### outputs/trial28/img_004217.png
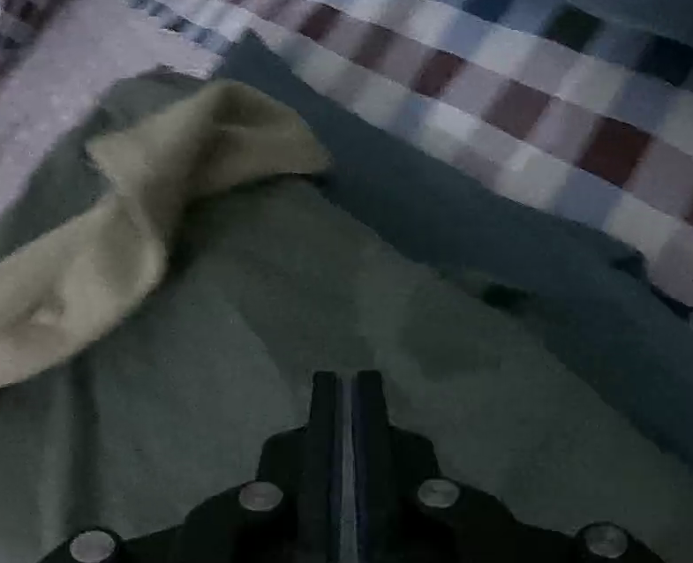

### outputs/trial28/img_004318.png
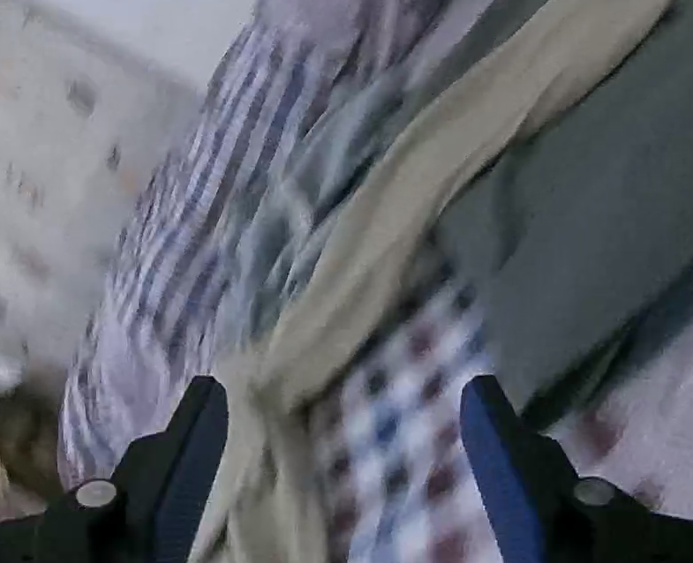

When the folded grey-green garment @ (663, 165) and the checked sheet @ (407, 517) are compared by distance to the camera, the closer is the folded grey-green garment.
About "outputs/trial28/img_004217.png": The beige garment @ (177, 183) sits 0.174 metres from the camera.
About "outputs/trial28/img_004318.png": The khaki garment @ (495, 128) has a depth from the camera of 0.328 metres.
